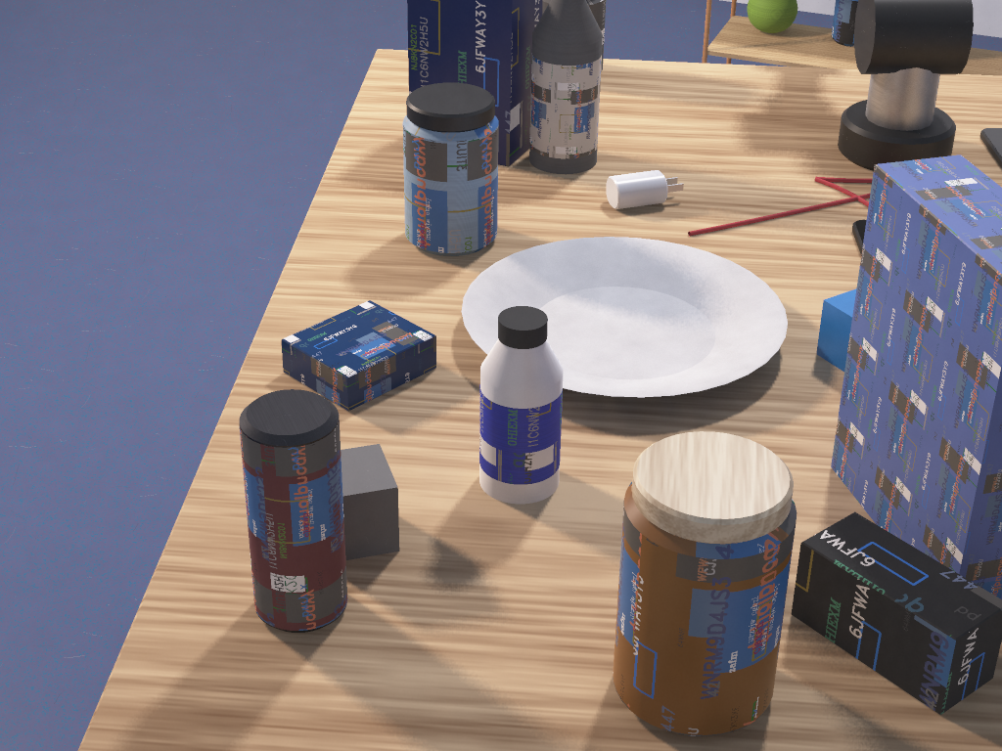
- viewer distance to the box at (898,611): 0.870 metres
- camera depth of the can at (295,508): 0.872 metres
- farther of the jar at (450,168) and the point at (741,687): the jar at (450,168)
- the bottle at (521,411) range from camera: 0.992 metres
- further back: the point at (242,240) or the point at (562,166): the point at (242,240)
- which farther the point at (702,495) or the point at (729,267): the point at (729,267)
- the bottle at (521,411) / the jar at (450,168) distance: 0.333 metres
